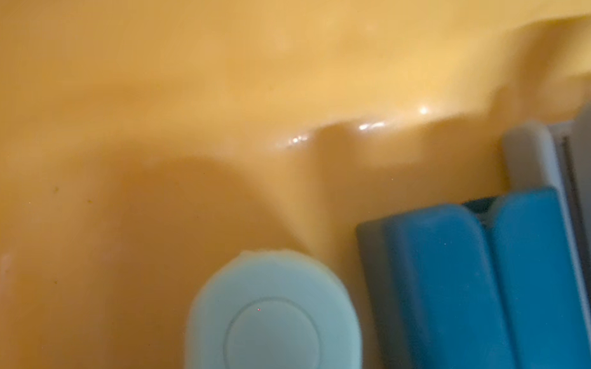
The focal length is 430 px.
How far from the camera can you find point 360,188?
99 millimetres

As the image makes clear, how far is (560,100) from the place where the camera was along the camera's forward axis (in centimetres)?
10.0

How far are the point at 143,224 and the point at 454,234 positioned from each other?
0.210 feet

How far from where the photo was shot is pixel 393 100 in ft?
0.32

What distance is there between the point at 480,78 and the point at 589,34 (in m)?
0.02

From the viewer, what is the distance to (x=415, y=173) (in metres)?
0.10

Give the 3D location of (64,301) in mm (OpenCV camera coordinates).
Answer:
(-52, 24, 91)

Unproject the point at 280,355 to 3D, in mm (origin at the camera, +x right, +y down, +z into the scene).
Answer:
(-3, 26, 68)

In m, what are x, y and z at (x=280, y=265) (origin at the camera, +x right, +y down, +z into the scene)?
(-0.003, 0.012, 0.069)

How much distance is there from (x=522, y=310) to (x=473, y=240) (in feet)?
0.05

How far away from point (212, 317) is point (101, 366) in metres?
0.04

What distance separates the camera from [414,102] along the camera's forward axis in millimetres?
99

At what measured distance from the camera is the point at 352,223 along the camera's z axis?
0.326ft

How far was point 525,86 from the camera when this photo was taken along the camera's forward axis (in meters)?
0.10

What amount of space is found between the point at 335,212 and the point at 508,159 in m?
0.04

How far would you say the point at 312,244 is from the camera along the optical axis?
0.10 metres

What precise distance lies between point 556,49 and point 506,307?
5.1 centimetres

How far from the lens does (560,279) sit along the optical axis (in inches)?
3.26
